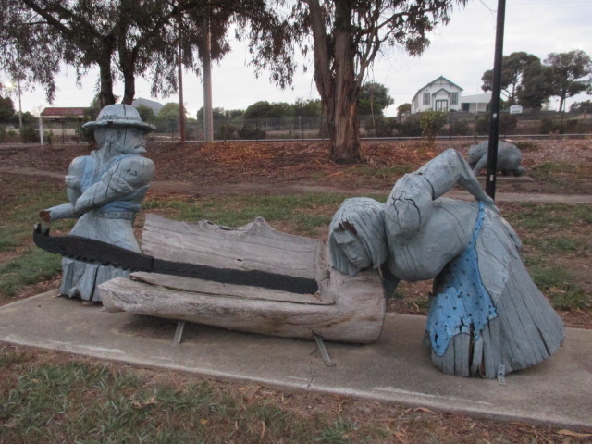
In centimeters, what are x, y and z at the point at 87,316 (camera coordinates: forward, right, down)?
(326, -142, 65)

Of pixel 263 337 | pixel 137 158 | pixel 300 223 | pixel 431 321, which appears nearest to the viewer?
pixel 431 321

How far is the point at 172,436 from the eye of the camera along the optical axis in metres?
2.03

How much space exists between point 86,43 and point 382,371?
1133 centimetres

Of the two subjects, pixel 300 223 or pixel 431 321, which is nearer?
pixel 431 321

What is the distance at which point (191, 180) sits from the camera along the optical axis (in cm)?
1256

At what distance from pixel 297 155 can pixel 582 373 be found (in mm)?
12820

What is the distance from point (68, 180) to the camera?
11.9 feet

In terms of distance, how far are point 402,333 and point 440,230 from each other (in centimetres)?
95

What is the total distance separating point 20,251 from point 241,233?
3.64 meters

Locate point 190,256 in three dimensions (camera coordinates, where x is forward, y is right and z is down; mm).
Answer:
(3521, -779, 255)

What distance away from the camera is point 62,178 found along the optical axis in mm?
13250

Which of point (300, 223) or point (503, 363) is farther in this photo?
point (300, 223)

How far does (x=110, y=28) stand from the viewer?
11.4 m

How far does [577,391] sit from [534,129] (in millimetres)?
26075

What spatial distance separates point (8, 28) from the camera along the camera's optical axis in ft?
38.7

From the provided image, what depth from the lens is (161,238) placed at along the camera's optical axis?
141 inches

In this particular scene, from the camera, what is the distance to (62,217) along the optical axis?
144 inches

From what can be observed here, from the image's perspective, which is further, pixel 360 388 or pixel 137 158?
pixel 137 158

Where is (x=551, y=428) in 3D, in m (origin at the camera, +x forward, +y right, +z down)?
(2.00, 1.07, 0.86)

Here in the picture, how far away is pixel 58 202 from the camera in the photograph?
375 inches

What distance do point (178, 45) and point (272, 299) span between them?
12.6 meters

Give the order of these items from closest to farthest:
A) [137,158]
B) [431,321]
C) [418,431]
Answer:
[418,431] → [431,321] → [137,158]
